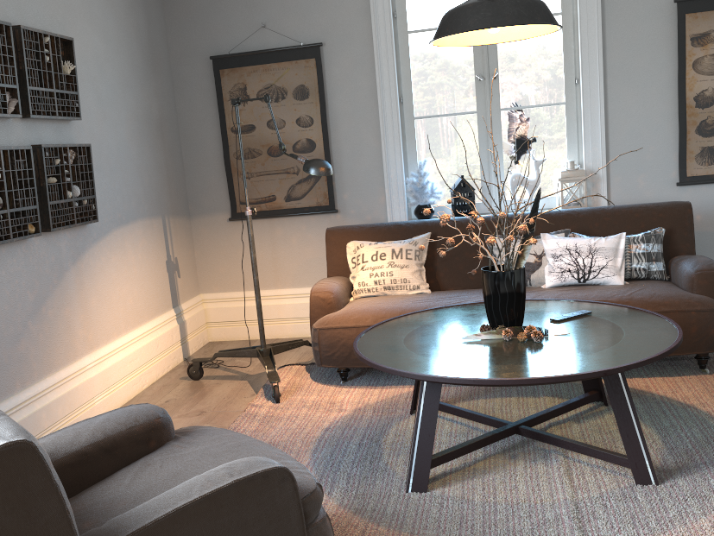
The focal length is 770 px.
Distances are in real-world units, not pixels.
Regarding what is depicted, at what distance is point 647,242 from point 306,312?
2.33 metres

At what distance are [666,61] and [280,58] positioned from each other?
2.47m

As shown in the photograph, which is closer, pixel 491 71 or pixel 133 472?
pixel 133 472

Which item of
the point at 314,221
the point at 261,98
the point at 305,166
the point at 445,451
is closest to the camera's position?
the point at 445,451

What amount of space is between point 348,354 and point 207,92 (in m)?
2.33

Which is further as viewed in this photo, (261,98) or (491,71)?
(491,71)

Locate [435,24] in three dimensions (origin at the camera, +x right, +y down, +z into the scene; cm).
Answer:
(51, -160, 507)

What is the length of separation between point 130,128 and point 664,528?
144 inches

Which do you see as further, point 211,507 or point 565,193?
point 565,193

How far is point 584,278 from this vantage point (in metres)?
4.20

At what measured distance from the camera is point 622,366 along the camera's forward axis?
2.58 m

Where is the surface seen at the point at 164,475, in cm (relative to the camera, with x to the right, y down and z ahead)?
(-55, 59, 215)

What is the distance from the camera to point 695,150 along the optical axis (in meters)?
4.87

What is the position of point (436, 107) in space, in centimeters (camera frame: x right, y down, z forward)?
(53, -107, 516)

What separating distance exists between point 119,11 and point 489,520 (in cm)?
368

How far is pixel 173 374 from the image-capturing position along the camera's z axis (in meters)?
4.80

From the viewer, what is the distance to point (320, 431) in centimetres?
348

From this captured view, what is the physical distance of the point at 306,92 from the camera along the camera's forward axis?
520cm

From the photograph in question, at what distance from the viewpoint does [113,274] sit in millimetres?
4334

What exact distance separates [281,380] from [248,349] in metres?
0.30

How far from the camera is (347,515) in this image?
2.69m

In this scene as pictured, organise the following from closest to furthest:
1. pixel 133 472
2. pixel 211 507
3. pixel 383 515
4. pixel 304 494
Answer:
pixel 211 507 < pixel 304 494 < pixel 133 472 < pixel 383 515

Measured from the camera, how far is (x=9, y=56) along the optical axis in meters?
3.39
